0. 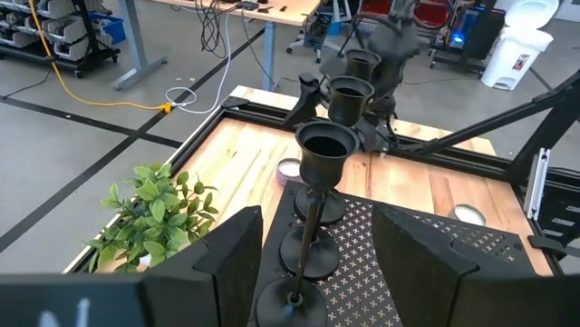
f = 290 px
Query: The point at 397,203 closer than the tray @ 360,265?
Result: No
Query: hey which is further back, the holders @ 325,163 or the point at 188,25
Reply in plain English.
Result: It would be the point at 188,25.
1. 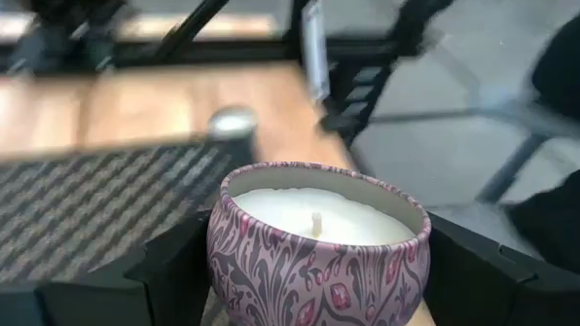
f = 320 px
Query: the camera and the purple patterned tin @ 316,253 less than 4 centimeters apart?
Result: No
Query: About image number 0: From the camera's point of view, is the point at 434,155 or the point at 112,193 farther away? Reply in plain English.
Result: The point at 434,155 lies farther out.
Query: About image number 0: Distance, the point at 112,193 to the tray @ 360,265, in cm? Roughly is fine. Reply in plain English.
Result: I'd say 34 centimeters.
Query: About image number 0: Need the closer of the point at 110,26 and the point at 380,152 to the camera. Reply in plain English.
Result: The point at 380,152 is closest.
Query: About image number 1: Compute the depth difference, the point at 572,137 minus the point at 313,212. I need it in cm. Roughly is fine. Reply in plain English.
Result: Roughly 54 centimeters farther from the camera.
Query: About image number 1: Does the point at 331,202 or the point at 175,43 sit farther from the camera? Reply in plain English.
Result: It would be the point at 175,43.
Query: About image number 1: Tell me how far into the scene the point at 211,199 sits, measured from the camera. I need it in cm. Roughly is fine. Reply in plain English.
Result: The camera is 20 centimeters from the point at 211,199.
